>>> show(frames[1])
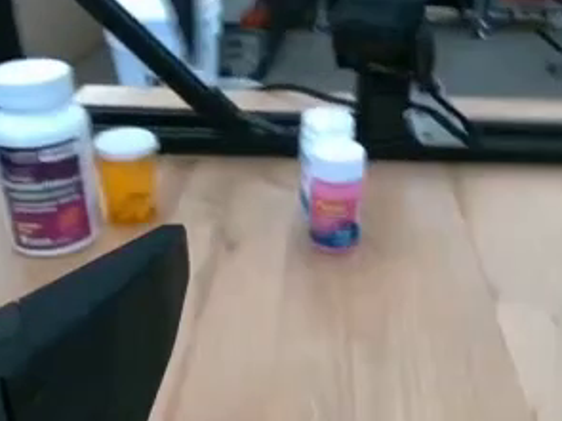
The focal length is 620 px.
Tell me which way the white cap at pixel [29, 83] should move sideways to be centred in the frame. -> right
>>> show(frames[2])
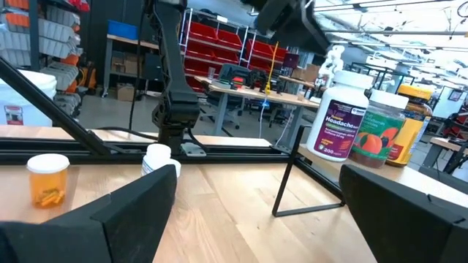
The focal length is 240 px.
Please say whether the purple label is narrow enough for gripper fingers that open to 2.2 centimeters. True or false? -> false
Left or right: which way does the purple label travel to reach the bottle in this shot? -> right
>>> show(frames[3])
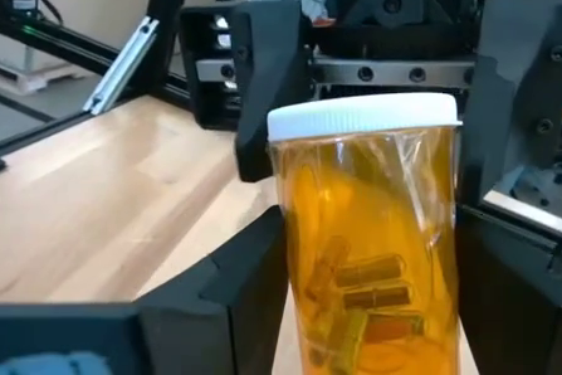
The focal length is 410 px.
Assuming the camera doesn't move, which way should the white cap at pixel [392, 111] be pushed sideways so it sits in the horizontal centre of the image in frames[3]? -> left
